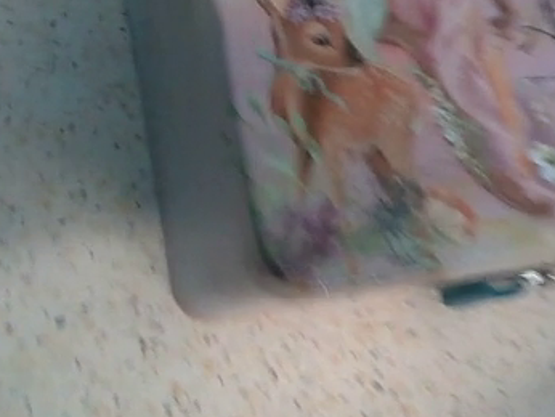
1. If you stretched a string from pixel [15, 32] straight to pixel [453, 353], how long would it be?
about 21.3 cm
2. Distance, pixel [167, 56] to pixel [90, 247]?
about 7.0 cm
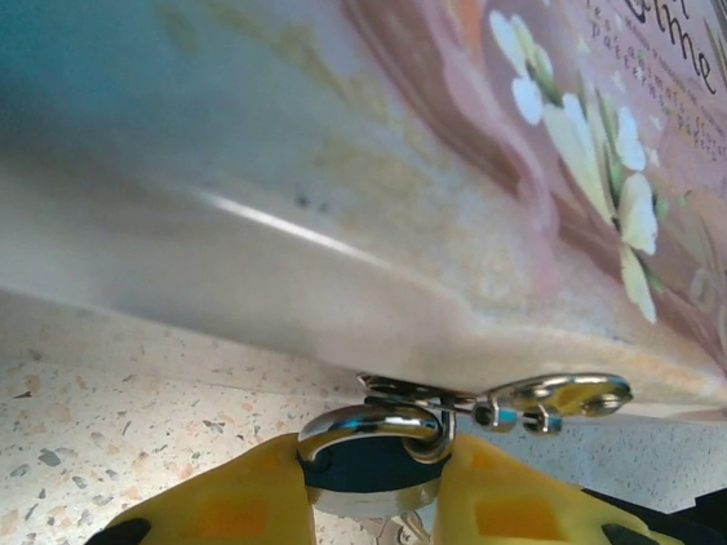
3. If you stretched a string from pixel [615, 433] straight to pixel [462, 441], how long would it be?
about 25.8 cm
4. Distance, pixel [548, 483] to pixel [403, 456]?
about 2.3 cm
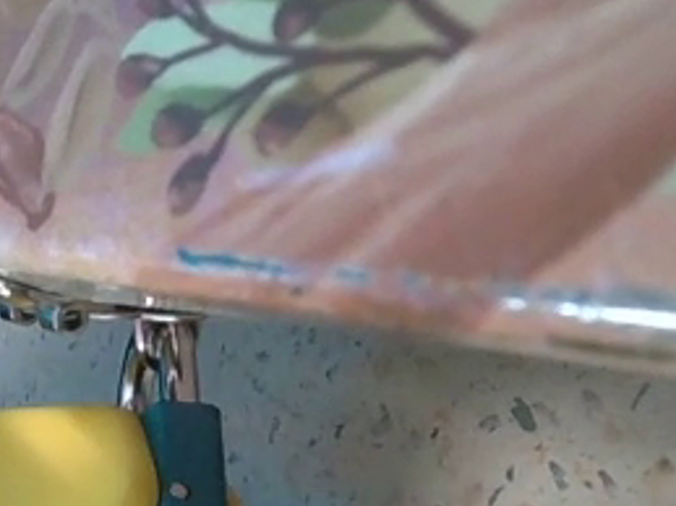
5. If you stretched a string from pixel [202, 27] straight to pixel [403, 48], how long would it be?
about 2.1 cm
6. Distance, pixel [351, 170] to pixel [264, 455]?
about 12.0 cm
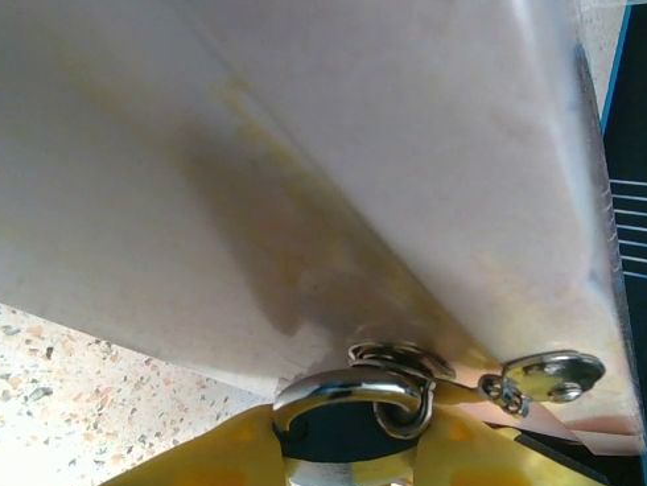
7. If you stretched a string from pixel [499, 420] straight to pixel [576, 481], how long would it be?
about 6.8 cm
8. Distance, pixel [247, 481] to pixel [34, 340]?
about 10.5 cm
